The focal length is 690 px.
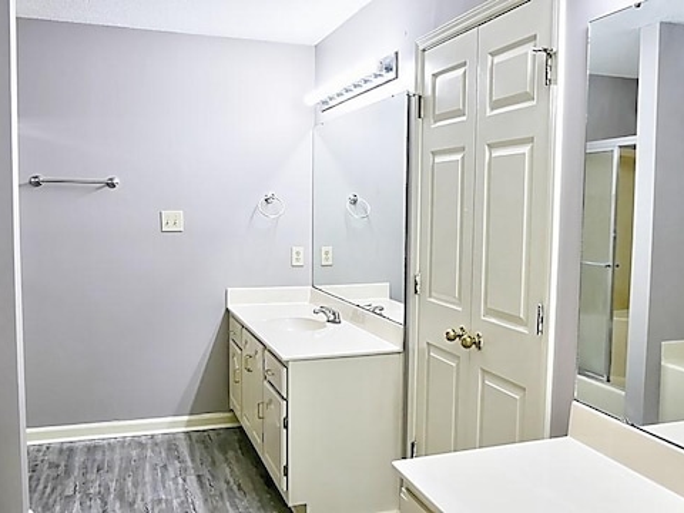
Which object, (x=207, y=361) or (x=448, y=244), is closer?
(x=448, y=244)

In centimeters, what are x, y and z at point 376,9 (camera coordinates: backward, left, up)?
(-328, -17, 117)

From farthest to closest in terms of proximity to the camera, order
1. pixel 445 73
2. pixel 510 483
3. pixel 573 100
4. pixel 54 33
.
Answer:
pixel 54 33, pixel 445 73, pixel 573 100, pixel 510 483

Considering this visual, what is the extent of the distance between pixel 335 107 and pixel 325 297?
110 centimetres

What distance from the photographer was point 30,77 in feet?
12.7

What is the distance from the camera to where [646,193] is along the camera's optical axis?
1.63 m

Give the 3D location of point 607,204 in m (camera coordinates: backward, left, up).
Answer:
(-1.76, -0.69, 0.13)

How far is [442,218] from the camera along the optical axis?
105 inches

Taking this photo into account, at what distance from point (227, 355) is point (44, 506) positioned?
137 centimetres

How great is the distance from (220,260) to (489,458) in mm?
2805

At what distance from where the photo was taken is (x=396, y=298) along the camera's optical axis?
306 centimetres

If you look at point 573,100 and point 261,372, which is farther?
point 261,372

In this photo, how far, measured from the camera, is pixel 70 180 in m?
3.95

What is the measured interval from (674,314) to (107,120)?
3339mm

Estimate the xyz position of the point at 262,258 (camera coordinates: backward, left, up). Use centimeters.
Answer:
(-432, 49, -1)

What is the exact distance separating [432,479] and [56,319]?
3.04m

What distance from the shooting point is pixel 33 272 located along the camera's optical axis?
13.0 feet

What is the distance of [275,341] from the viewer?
124 inches

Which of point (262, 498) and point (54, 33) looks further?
point (54, 33)

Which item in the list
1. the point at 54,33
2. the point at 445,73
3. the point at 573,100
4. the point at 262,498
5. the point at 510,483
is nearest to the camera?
the point at 510,483

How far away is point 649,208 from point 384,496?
71.3 inches

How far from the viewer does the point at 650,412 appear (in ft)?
5.36

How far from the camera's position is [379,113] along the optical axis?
3.22 metres
